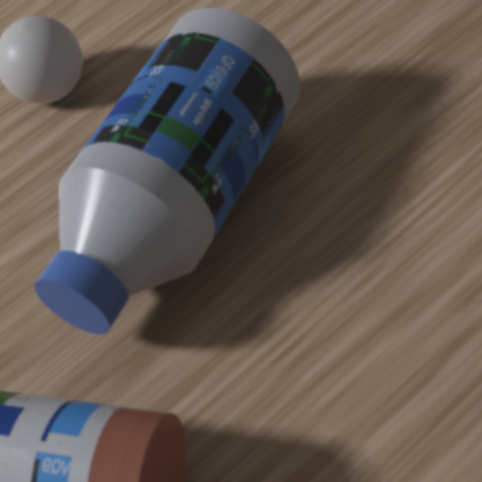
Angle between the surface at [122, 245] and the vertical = 38°
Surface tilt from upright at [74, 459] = 79°
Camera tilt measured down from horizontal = 51°
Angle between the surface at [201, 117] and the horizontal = 36°
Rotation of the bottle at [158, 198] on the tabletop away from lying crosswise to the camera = 64°
